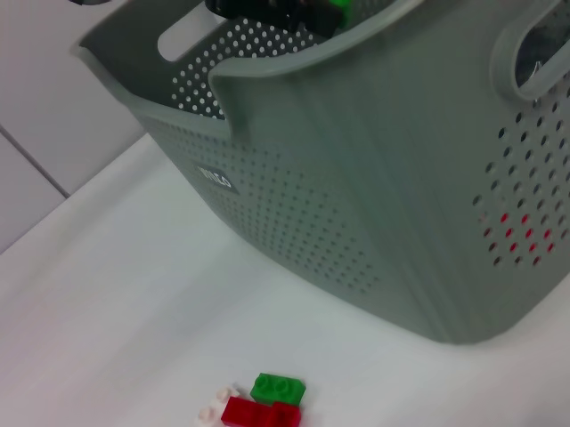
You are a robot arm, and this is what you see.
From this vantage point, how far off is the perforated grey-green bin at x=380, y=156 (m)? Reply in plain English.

Relative to the camera, the perforated grey-green bin at x=380, y=156 sits at a depth of 0.204 m.

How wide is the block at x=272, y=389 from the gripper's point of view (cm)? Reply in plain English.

Edge to edge, the block at x=272, y=389 spans 1.5 cm.

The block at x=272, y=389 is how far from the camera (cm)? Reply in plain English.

The block at x=272, y=389 is at a depth of 33.3 cm.

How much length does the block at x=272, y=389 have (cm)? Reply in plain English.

The length of the block at x=272, y=389 is about 3.2 cm.

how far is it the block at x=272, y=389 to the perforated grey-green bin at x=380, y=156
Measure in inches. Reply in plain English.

Going straight from the block at x=272, y=389 to the perforated grey-green bin at x=380, y=156 covers 7.4 in.

